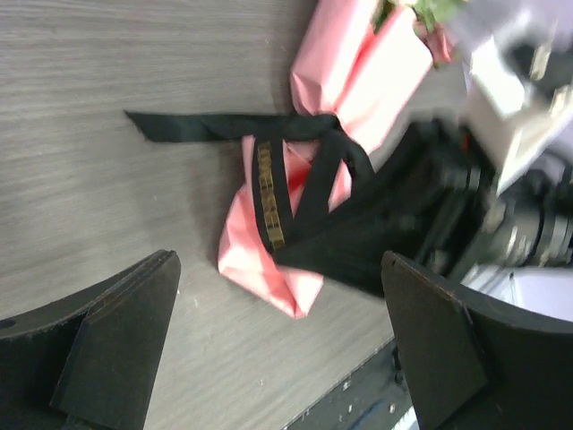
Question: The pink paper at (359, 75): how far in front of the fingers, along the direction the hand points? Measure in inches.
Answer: about 9.7 inches

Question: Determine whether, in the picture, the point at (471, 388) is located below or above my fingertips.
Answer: below

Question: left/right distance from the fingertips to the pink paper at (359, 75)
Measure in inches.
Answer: 3.0 inches right

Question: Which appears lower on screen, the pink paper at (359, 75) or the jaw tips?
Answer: the jaw tips

